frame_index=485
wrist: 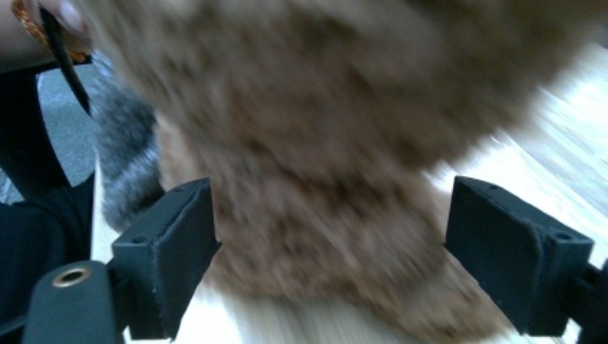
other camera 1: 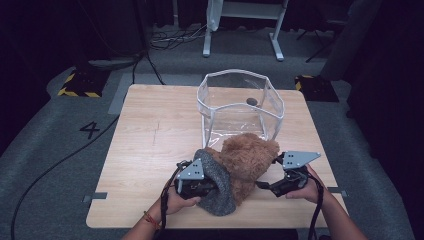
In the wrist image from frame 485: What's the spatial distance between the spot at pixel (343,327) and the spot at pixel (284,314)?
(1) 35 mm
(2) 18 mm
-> 1
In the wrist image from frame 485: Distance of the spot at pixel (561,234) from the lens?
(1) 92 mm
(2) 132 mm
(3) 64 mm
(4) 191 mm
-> 3
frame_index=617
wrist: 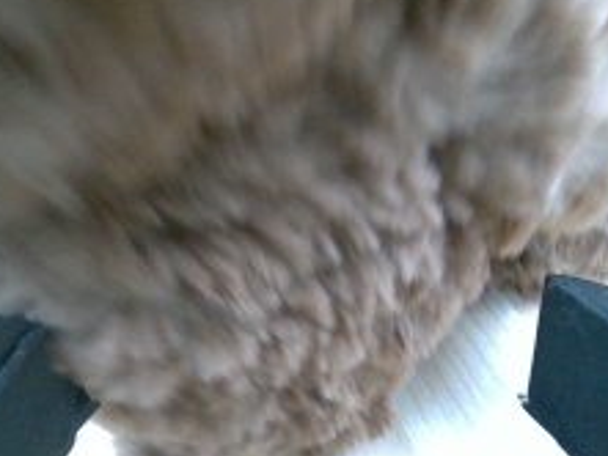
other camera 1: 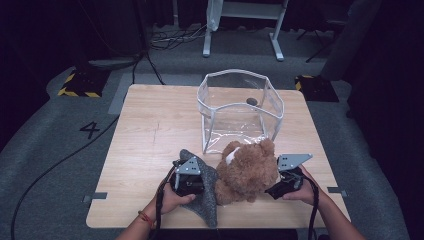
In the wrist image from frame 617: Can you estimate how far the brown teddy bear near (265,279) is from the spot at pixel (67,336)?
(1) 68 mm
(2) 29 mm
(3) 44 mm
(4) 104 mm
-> 2
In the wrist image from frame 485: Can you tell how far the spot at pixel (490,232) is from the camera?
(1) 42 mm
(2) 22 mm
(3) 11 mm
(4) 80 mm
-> 4
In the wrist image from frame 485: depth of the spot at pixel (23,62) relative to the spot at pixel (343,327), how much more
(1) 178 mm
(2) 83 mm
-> 1
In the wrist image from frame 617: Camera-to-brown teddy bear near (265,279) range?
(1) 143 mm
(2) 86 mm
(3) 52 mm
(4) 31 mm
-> 2
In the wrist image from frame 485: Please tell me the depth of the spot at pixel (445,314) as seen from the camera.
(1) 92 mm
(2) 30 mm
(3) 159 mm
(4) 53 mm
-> 3
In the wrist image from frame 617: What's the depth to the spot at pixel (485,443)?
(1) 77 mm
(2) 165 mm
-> 2
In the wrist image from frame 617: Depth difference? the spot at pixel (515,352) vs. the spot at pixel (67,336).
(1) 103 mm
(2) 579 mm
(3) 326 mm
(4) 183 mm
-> 1
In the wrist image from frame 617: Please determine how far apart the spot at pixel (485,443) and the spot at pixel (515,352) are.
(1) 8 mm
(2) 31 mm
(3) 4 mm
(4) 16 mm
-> 2
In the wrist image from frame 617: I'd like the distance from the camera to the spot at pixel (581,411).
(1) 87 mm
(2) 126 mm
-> 1
